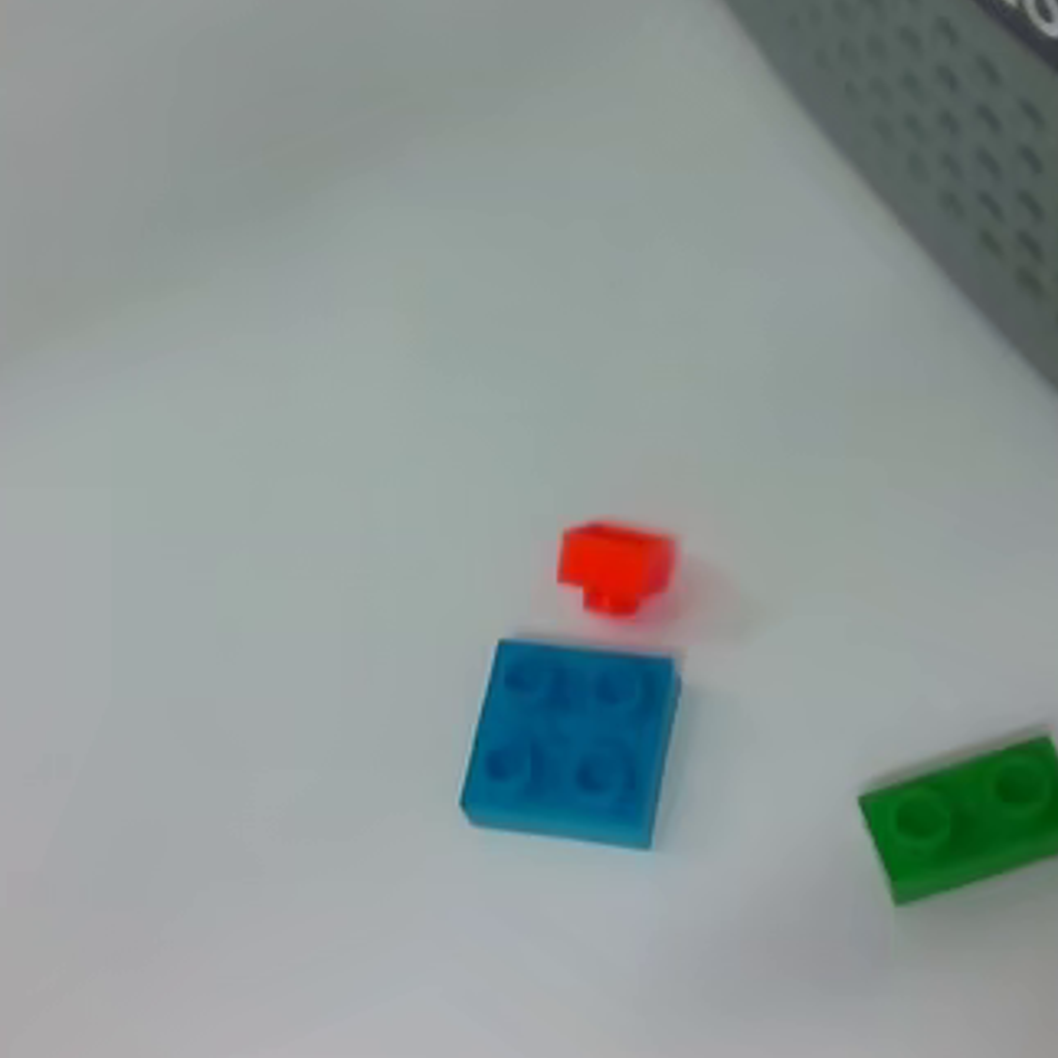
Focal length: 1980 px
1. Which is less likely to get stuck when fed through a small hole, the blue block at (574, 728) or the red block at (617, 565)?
the red block
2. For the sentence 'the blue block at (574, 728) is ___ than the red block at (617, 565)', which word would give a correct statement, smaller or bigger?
bigger
